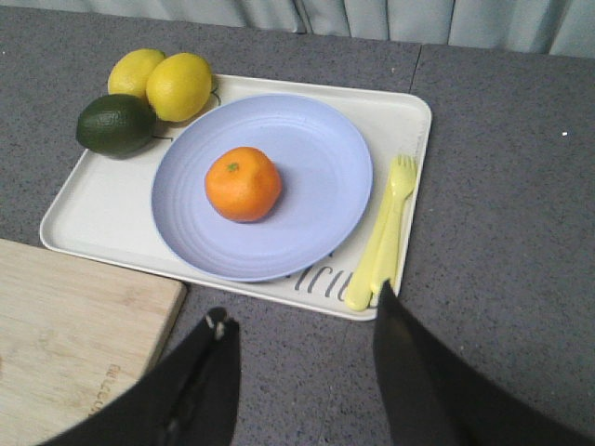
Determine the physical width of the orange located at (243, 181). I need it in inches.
Roughly 2.8 in.
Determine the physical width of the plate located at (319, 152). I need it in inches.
Roughly 8.9 in.
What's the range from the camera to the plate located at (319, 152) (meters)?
It's roughly 0.506 m from the lens.
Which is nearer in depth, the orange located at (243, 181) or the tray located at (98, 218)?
The orange is closer.
